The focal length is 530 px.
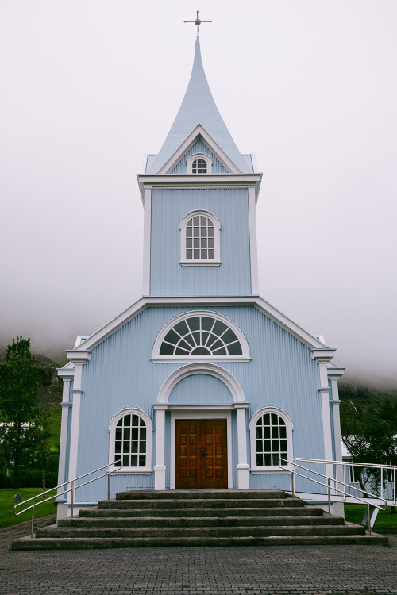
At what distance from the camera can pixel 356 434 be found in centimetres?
3522

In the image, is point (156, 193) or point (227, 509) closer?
point (227, 509)

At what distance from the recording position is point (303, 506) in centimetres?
1380

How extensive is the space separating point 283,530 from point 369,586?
13.3 feet

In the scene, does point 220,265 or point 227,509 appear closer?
point 227,509

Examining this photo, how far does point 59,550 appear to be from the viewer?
11523 mm

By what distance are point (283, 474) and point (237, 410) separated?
7.85 feet

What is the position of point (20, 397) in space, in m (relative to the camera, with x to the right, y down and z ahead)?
(-13.86, 7.75, 41.19)

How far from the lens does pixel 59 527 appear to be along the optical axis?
41.5 ft

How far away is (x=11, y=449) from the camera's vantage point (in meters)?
38.8

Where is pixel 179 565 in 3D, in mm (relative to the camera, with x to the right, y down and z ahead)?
(-361, 4969, 9820)

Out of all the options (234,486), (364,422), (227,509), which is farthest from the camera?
(364,422)

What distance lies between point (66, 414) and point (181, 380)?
4.94m

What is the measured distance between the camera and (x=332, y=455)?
16.7 metres

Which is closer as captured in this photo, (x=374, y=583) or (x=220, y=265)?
(x=374, y=583)

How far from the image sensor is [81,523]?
41.9 feet

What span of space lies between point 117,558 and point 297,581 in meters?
3.86

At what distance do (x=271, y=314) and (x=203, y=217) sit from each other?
4.46 metres

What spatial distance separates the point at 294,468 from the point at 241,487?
5.64 feet

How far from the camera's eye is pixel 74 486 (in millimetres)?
15914

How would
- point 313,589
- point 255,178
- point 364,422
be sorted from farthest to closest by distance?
1. point 364,422
2. point 255,178
3. point 313,589

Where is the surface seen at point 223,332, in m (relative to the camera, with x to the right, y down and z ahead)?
(0.83, 1.18, 17.66)

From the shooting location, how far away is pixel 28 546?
38.3 ft
